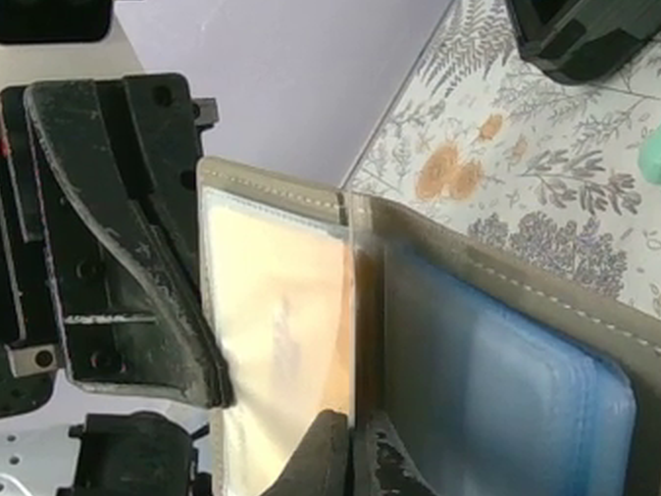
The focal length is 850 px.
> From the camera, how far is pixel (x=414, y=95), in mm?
687 mm.
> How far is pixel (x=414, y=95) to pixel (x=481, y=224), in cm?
19.0 cm.
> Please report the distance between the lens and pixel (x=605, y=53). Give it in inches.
18.3 in.
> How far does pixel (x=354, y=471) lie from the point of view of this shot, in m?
0.110 m.
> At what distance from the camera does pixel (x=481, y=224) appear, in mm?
532 mm.
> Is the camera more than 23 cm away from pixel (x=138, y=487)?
Yep.
